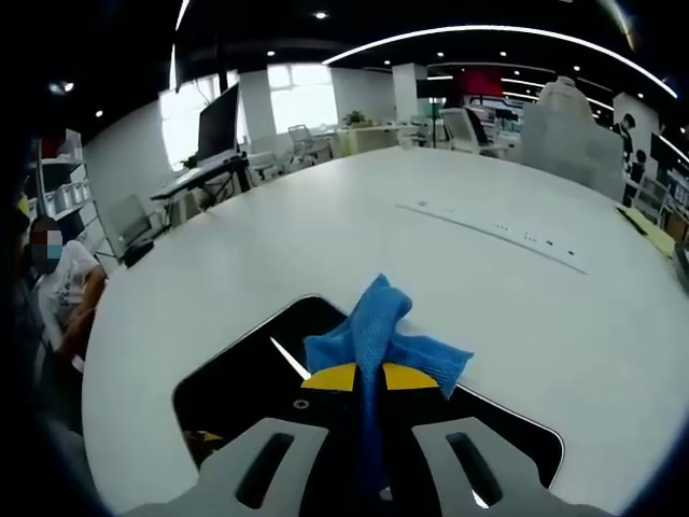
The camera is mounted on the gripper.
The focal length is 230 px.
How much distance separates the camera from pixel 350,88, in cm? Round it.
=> Around 438 cm
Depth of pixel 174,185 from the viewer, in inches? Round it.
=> Around 17 in
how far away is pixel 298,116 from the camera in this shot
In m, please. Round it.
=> Around 4.01 m
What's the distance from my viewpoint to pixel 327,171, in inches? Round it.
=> Around 24 in
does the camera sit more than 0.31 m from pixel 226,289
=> No
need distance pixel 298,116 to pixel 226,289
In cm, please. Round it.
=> Around 510 cm
